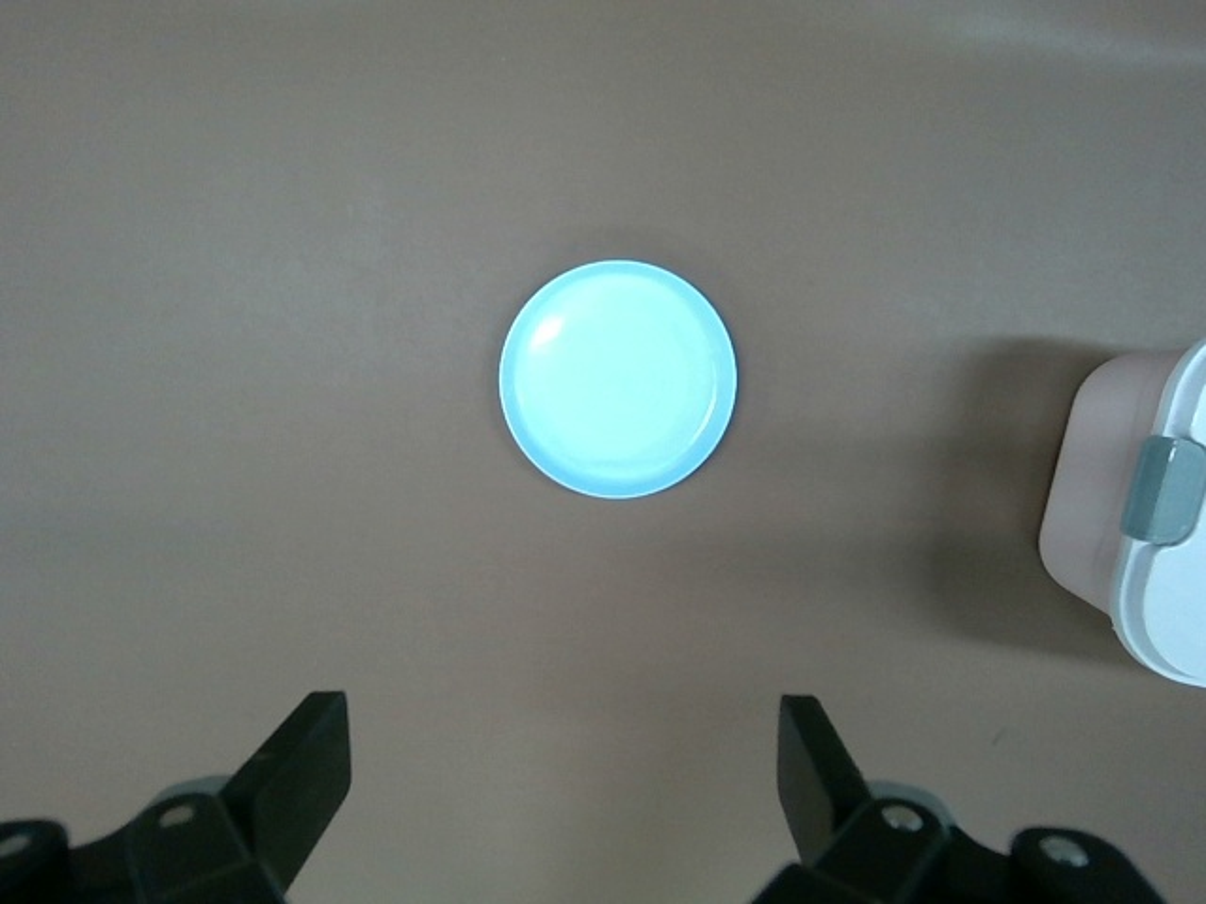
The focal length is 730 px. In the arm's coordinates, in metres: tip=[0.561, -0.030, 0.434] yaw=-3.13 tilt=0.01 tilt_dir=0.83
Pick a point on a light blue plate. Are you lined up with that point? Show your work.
Light blue plate: at (617, 371)
Spot straight below the gripper: (600, 487)
Error right in the image ~ 0.015 m
Error up in the image ~ 0.092 m
Image right, in the arm's axes = (cos(yaw), sin(yaw)) = (cos(-3.13), sin(-3.13)) = (-1.000, -0.012)
Image up, in the arm's axes = (-sin(yaw), cos(yaw)) = (0.012, -1.000)
Move = error right * image right + error up * image up = 0.015 * (-1.000, -0.012) + 0.092 * (0.012, -1.000) = (-0.014, -0.092) m
New position = tip + move = (0.561, -0.030) + (-0.014, -0.092) = (0.547, -0.122) m
Distance to move = sqrt((-0.014)**2 + (-0.092)**2) = 0.093 m
Lined up (within 0.02 m)? 0.093 >= 0.02, so no
